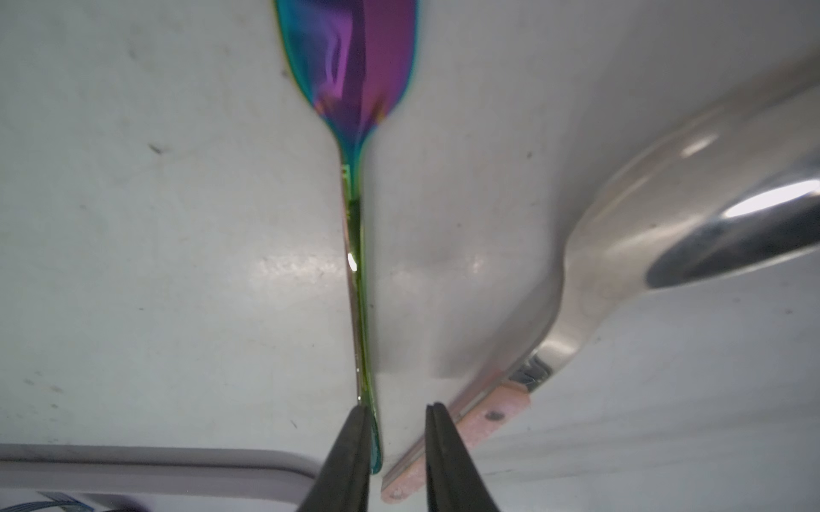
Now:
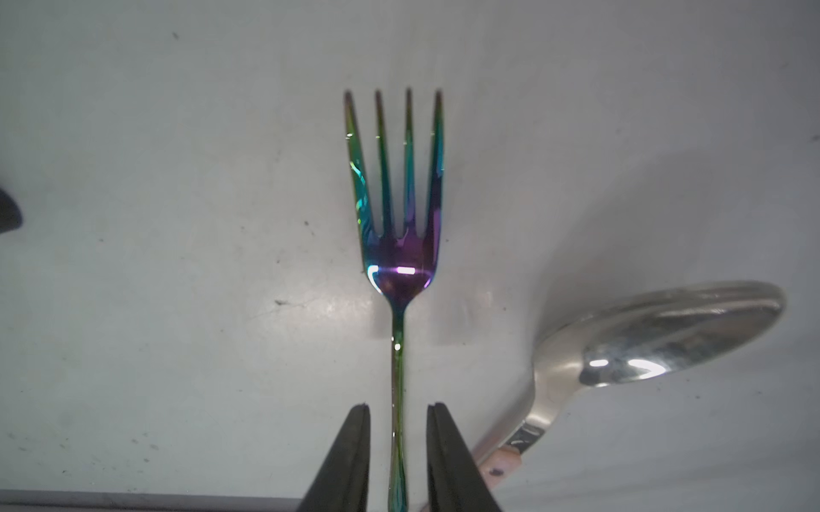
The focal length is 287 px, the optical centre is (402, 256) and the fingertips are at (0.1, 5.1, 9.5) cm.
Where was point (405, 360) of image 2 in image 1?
[369, 256]
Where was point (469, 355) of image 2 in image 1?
[468, 244]
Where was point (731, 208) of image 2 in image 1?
out of view
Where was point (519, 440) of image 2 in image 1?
[529, 377]
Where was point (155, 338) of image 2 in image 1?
out of view
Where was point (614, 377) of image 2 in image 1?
[704, 271]
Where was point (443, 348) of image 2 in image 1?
[427, 234]
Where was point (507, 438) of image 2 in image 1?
[513, 370]
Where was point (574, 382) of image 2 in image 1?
[630, 283]
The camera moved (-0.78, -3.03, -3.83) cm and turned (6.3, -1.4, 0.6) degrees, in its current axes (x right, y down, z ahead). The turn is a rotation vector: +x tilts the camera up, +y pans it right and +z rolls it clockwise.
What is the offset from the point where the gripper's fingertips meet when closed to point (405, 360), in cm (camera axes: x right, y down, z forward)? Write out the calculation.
Match in image 1: (369, 256)
Lens distortion: small, but non-square pixels can throw off triangulation
Depth ≈ 11.3 cm
Right of the camera ≈ 0.1 cm
Down from the camera ≈ 3.8 cm
Offset = (right, down, depth) − fingertips = (0.1, 3.8, 11.3) − (0.1, 5.1, 9.5) = (0.0, -1.3, 1.8) cm
Between the fingers? no
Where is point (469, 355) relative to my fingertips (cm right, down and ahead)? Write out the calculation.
Match in image 1: (468, 244)
Lens distortion: small, but non-square pixels can throw off triangulation
Depth ≈ 11.0 cm
Right of the camera ≈ 2.6 cm
Down from the camera ≈ 3.5 cm
Offset = (right, down, depth) − fingertips = (2.6, 3.5, 11.0) − (0.1, 5.1, 9.5) = (2.5, -1.6, 1.5) cm
Between the fingers? no
